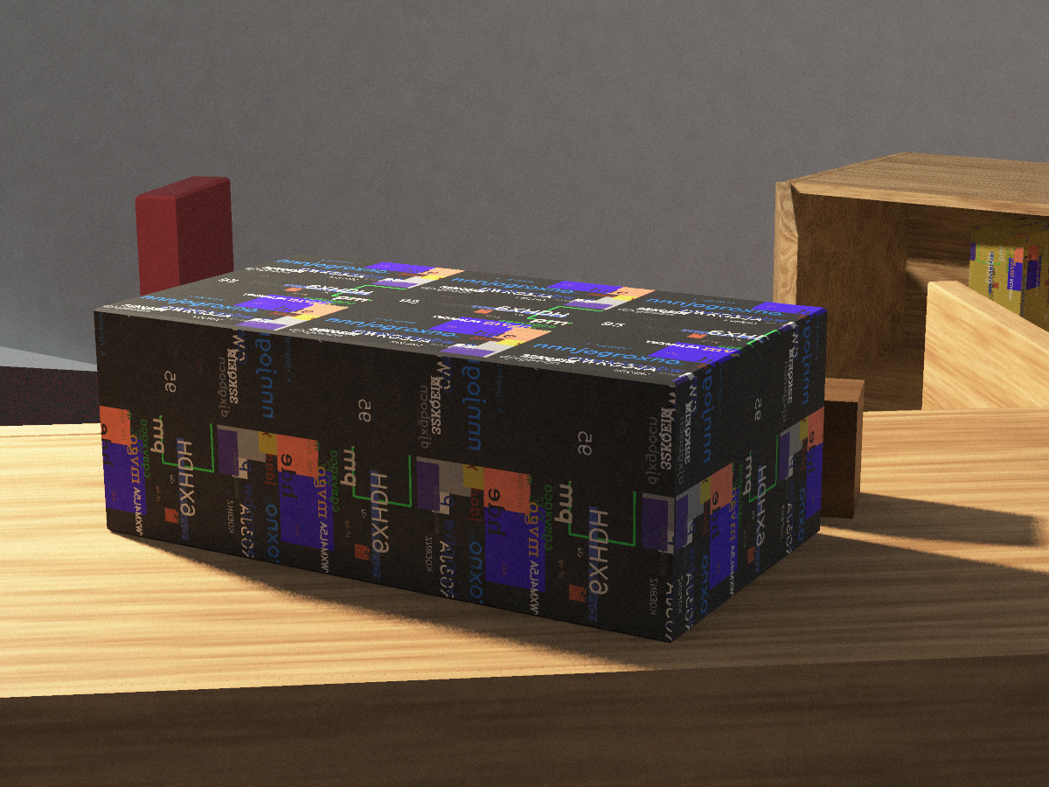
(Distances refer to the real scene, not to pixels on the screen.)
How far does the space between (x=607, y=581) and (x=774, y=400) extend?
0.068 metres

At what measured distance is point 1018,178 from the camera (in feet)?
6.357

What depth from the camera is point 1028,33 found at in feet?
13.162

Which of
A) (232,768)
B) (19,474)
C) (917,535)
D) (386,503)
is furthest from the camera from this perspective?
(19,474)

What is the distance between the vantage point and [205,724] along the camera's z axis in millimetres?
423

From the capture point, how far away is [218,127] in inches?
213.77

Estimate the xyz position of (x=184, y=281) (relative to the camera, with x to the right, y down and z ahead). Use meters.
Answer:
(-0.431, -0.143, 2.458)

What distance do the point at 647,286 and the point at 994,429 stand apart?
4085mm

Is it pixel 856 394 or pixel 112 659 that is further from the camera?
pixel 856 394

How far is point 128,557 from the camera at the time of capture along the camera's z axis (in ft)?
1.658

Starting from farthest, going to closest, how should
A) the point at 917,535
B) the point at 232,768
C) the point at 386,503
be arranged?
the point at 917,535
the point at 386,503
the point at 232,768

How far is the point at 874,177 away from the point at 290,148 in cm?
350.4

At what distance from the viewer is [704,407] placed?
1.456 ft

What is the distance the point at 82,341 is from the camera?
19.537 ft

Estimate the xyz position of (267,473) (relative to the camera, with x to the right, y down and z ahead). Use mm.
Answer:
(-65, 20, 493)

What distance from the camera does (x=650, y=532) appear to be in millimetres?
440

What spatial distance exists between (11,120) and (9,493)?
5.629 metres

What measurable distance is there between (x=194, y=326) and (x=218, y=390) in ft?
0.057

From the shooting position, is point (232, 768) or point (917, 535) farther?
point (917, 535)

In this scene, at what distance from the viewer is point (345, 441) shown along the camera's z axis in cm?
47.8

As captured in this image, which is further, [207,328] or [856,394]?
[856,394]

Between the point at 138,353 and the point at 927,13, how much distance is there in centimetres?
383.5

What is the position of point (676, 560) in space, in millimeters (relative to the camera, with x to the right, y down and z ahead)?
(34, 38, 440)
